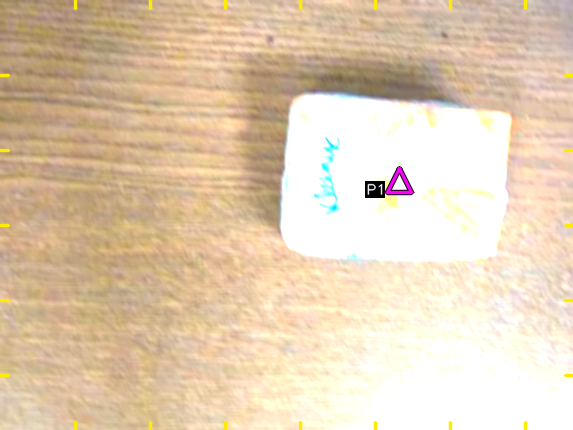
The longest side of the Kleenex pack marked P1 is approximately 3.0 in.
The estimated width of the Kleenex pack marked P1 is 2.1 in.
